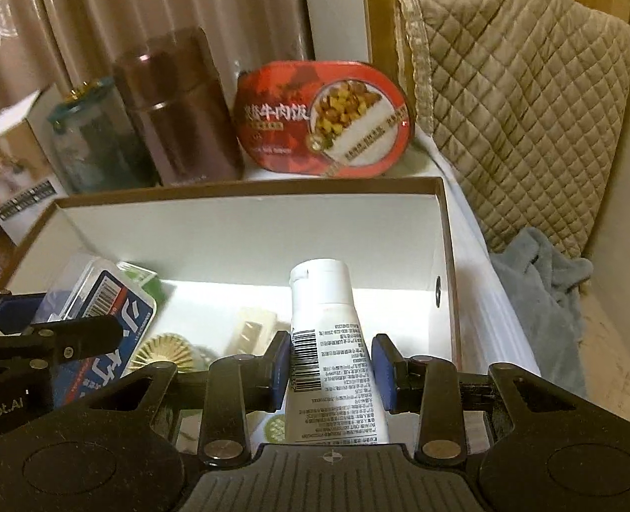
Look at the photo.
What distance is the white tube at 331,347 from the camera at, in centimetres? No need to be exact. 13cm
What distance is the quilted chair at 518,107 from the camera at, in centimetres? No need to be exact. 44cm
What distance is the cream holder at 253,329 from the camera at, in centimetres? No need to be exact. 29cm
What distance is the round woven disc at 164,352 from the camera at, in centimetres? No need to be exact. 26cm
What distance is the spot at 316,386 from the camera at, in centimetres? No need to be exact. 12cm
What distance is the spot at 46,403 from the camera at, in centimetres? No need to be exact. 9cm
